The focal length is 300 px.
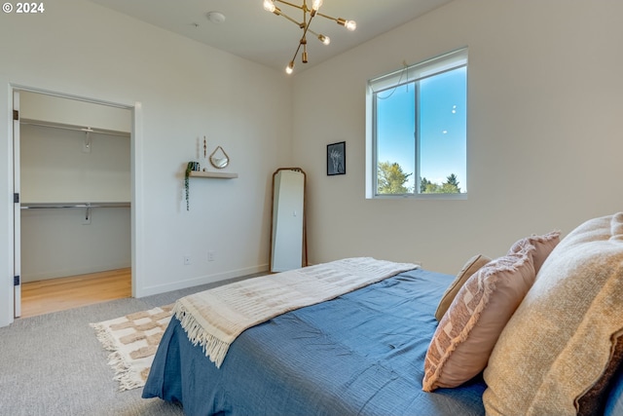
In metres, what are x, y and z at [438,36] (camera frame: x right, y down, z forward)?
(1.25, -1.69, 2.92)

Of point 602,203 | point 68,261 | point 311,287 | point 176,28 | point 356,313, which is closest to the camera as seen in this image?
point 356,313

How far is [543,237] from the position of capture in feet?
4.07

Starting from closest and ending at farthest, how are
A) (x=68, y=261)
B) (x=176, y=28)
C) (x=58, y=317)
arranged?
(x=58, y=317) < (x=176, y=28) < (x=68, y=261)

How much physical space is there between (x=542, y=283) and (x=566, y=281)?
85 millimetres

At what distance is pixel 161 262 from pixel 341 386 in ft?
10.2

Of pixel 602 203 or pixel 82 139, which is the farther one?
pixel 82 139

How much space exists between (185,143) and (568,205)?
3767 millimetres

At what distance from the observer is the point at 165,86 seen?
11.0 ft

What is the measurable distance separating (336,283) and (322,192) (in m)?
2.50

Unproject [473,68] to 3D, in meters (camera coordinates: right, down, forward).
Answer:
(1.49, -1.28, 2.72)

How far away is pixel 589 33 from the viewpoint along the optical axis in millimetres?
2150

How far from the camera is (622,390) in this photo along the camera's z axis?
0.57 meters

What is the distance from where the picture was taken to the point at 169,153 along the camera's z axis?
11.2 ft

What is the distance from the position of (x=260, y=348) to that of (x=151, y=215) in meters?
2.78

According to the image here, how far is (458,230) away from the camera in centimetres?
283

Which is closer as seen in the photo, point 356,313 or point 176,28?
point 356,313

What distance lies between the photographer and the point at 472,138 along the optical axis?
2.75 metres

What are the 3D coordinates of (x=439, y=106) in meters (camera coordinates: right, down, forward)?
(1.32, -1.04, 3.05)

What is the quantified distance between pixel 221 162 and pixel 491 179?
302 centimetres

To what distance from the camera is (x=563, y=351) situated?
0.62 m

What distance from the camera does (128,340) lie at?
7.29 feet
